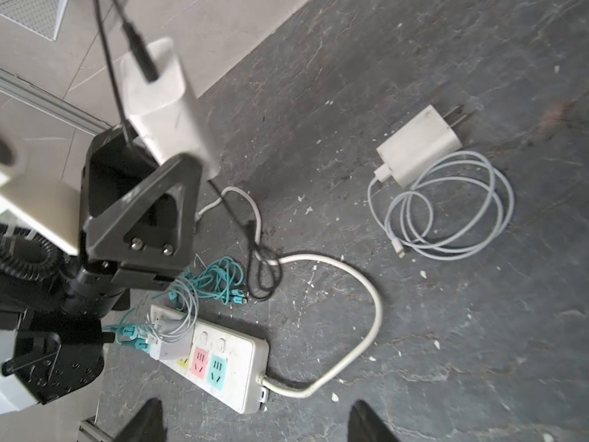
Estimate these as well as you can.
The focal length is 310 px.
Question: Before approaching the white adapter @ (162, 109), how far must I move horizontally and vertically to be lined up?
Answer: Aiming the tool tip at the white adapter @ (162, 109) without moving forward requires 2 inches to the left and 3 inches up.

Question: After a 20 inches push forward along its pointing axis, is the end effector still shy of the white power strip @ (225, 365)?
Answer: no

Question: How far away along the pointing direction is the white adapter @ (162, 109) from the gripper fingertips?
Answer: For the fingertips to be even with the white adapter @ (162, 109), the arm must advance 4 inches.

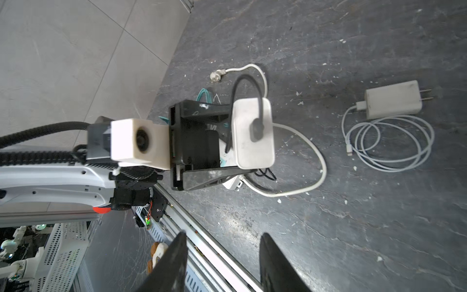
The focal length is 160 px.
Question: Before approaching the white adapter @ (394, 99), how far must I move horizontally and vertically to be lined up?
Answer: Aiming the tool tip at the white adapter @ (394, 99) without moving forward requires 11 inches to the right and 1 inch up.

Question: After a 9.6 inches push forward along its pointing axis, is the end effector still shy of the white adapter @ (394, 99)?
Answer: no

